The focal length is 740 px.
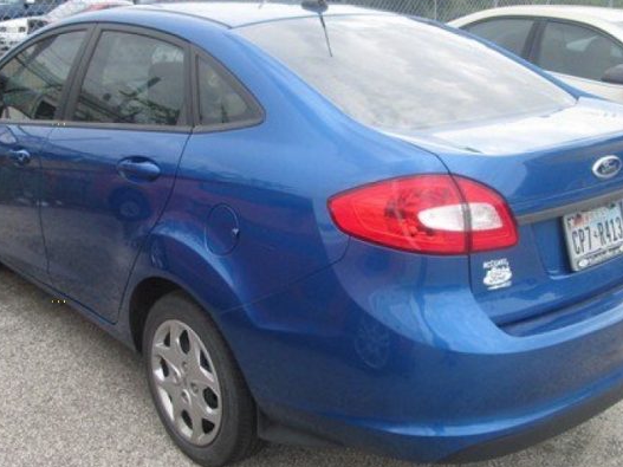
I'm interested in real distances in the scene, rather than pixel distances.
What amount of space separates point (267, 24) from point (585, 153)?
1259mm

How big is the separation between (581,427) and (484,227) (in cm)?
134

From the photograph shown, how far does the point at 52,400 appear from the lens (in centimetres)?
316

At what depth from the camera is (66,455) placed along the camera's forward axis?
277 centimetres

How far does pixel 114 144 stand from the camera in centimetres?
285

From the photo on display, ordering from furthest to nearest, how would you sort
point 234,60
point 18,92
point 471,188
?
point 18,92 → point 234,60 → point 471,188

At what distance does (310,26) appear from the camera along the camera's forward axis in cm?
288

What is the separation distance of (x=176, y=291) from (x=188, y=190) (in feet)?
1.29

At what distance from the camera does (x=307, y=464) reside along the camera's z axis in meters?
2.75

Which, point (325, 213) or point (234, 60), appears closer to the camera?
point (325, 213)

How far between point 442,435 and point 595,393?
552mm

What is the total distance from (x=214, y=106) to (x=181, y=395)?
1.05 meters

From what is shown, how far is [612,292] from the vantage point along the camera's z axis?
240 centimetres

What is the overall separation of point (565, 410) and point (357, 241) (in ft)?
2.67

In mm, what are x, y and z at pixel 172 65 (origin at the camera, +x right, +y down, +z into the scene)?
(-526, -632, 2796)

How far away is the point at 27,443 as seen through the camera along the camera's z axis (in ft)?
9.31

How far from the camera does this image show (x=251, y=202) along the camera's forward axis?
229 centimetres

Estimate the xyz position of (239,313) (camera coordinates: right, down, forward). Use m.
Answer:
(-0.23, 0.25, 2.33)

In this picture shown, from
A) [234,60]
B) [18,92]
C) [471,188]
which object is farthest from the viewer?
[18,92]

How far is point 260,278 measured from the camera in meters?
2.25

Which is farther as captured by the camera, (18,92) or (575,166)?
(18,92)

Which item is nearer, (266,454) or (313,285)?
(313,285)

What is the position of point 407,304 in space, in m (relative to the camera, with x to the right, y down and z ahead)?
(0.26, 0.19, 2.01)
